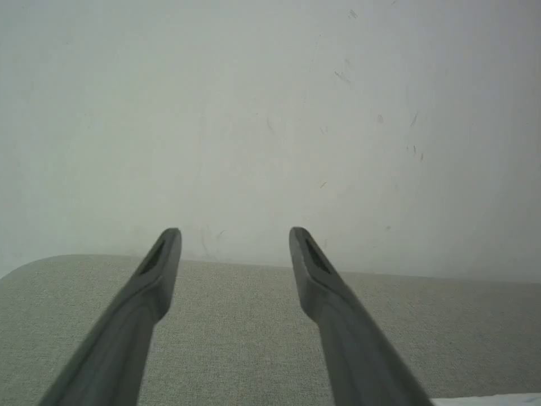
Q1. Given the surface at (269, 113) and the surface at (476, 219), return the one farther from the camera.
A1. surface at (476, 219)

Q2. What distance separates the surface at (321, 128) from the camera (m)?
A2. 0.519

Q3. Hey, which is nearer the camera, the surface at (206, 15) or the surface at (31, 254)?
A3. surface at (206, 15)

Q4. Can you tell how far the surface at (232, 300) is from the camera (m)?
A4. 0.364

Q5. Compute the depth of the surface at (230, 118) in camera coordinates. Give it in m.
A5. 0.500

Q6. Give the 3D distance separating the surface at (476, 219) and the surface at (321, 128). Give it in m.
A6. 0.385

